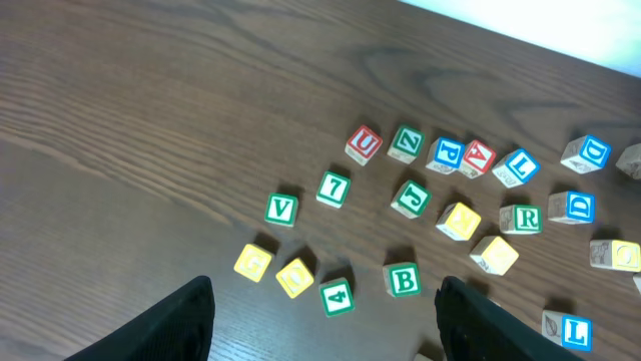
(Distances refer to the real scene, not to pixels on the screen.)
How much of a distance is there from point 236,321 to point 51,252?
0.225 meters

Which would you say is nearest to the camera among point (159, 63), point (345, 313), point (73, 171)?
point (345, 313)

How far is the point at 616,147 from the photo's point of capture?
15.68 inches

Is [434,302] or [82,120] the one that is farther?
[82,120]

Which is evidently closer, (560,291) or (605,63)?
(560,291)

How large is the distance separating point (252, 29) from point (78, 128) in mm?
248

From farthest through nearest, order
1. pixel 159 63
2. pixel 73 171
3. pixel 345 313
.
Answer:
1. pixel 159 63
2. pixel 73 171
3. pixel 345 313

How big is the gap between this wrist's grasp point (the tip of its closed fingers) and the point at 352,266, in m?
0.280

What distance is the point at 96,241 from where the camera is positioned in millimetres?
367

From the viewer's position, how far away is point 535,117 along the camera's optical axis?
1.327 ft

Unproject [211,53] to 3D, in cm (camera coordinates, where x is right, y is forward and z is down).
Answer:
(-14.2, 41.6, -16.3)

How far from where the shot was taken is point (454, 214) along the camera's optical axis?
34.9 cm

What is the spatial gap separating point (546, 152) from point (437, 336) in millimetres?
256

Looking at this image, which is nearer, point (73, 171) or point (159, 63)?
point (73, 171)

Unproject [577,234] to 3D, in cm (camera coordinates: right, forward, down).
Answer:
(29.8, 37.7, 6.2)

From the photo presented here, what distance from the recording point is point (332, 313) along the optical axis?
32.8 cm

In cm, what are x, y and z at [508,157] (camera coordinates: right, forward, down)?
(21.0, 36.7, -2.6)

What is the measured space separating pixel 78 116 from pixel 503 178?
0.518 metres

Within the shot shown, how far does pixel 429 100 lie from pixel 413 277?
0.707 ft

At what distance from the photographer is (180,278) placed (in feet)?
1.183

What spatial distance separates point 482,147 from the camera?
36.4 centimetres

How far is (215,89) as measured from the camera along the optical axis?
0.406m

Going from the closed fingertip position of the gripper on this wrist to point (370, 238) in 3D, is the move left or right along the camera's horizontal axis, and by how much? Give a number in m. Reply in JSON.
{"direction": "right", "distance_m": 0.055}

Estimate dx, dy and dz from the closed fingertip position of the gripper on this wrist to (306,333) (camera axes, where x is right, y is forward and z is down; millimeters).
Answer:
(-16, 256, 132)

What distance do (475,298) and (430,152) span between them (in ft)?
1.062

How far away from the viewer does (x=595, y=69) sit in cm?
42.0

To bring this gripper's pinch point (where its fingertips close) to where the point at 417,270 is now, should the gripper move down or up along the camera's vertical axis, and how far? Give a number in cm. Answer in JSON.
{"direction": "down", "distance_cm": 5.9}
